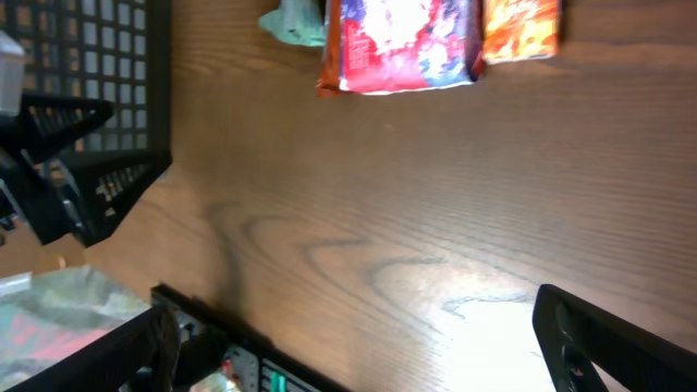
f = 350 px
How far is it, along the gripper's heading, from the fingertips to the orange bar wrapper?
(A) 21.9 cm
(B) 37.4 cm
(C) 63.9 cm

(A)

Side offset from my fingertips to the orange bar wrapper?
(A) right: 12.9 cm
(B) left: 12.9 cm

(A)

